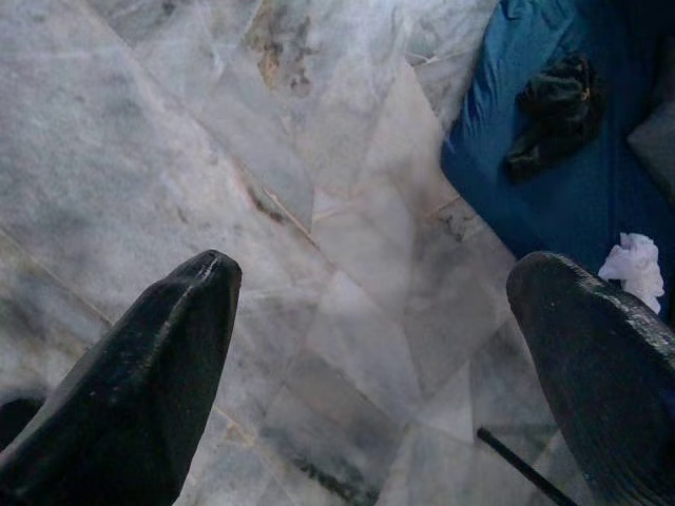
Please tell me the depth of the spot at <658, 482> as seen from the camera.
(1) 64 mm (2) 36 mm (3) 12 mm (4) 21 mm

1

Please tell me the depth of the spot at <197, 413> as seen from the camera.
(1) 127 mm (2) 78 mm

2

Say the depth of the spot at <331, 110>.
(1) 589 mm (2) 1225 mm (3) 849 mm (4) 1767 mm

3

Tell me which of the spot at <179, 304> and the spot at <103, 190> sits nearer to the lens.
(1) the spot at <103, 190> (2) the spot at <179, 304>

2

What is the distance between the camera and the spot at <134, 41>?
(1) 1330 mm (2) 169 mm (3) 336 mm (4) 669 mm

4

